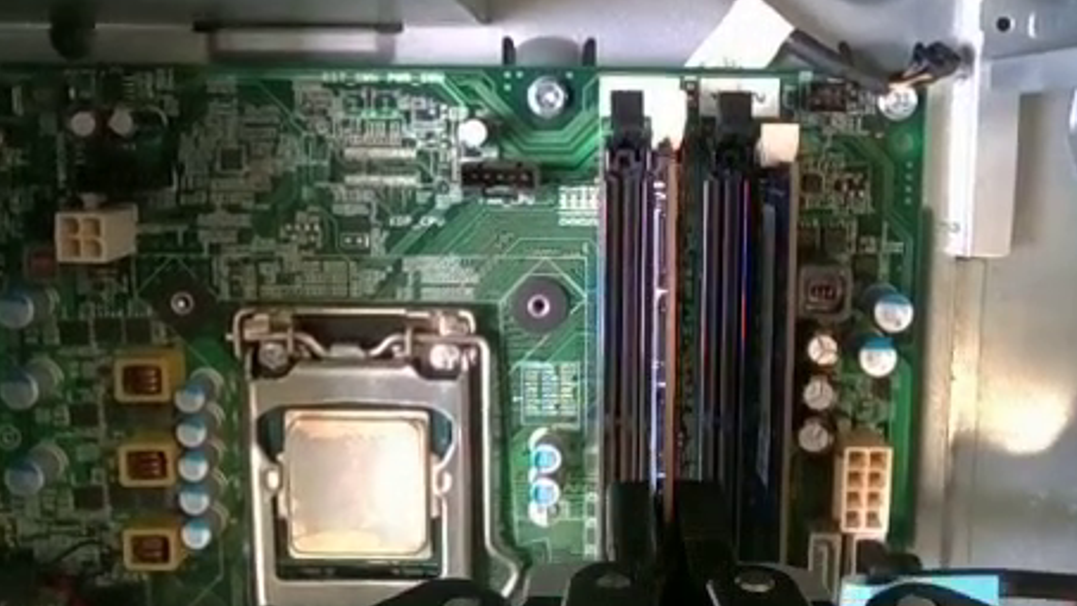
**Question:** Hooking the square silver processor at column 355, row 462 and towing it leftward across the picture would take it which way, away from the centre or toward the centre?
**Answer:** away from the centre

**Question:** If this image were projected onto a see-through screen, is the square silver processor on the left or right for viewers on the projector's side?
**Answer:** left

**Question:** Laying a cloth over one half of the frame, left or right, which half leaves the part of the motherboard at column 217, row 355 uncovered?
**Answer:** right

